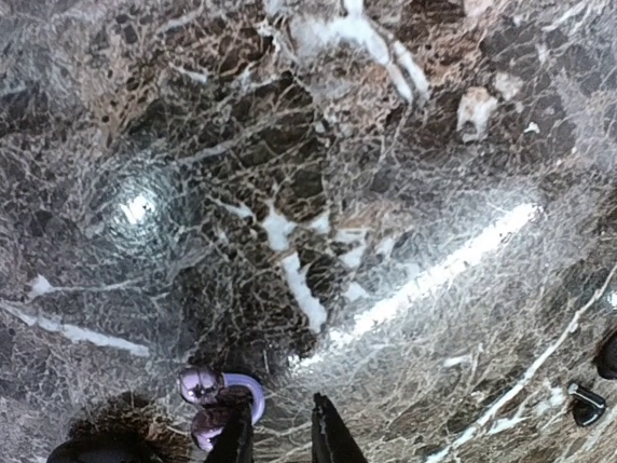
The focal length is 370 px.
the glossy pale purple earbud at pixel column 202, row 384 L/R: left
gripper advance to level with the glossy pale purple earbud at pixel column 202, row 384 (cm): 1.3
